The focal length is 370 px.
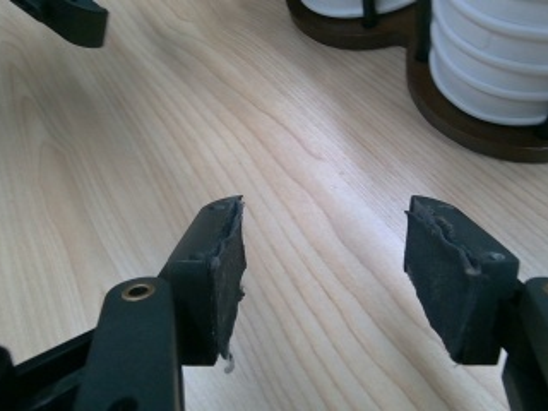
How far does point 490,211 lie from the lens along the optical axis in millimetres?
148

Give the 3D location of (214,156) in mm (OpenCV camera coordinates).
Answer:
(-32, -27, 206)

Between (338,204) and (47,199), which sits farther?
(47,199)

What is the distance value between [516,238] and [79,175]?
23.6cm

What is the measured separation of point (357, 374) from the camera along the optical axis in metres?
0.140

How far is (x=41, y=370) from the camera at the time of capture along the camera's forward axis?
63mm

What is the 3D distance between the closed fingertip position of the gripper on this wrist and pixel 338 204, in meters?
0.062

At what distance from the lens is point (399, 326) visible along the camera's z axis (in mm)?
142

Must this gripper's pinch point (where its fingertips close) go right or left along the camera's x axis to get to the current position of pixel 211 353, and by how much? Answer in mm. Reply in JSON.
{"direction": "left", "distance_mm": 28}

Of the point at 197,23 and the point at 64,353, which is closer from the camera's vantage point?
the point at 64,353

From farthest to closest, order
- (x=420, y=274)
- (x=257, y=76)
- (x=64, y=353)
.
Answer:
(x=257, y=76) → (x=420, y=274) → (x=64, y=353)

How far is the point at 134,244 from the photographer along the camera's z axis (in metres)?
0.200

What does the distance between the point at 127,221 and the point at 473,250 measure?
181 millimetres

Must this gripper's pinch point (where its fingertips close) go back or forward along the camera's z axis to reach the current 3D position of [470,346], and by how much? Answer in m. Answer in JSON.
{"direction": "back", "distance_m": 0.038}

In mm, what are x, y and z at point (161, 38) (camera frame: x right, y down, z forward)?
(-78, -117, 264)

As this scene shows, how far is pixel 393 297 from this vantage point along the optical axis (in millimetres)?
147

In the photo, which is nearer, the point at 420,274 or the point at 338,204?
the point at 420,274

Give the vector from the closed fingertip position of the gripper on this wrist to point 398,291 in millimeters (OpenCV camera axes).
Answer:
(35, 28, 36)

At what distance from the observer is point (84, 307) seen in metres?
0.194

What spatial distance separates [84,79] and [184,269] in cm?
25.6

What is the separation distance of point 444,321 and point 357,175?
0.102 m

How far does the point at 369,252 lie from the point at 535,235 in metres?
0.065

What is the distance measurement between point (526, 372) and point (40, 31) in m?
0.392

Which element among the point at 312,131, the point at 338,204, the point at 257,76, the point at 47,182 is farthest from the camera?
the point at 47,182

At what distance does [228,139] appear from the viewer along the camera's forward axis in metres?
0.208

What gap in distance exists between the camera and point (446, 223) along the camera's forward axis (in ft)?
0.267

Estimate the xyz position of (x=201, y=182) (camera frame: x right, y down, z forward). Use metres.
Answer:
(-0.039, -0.012, 0.202)
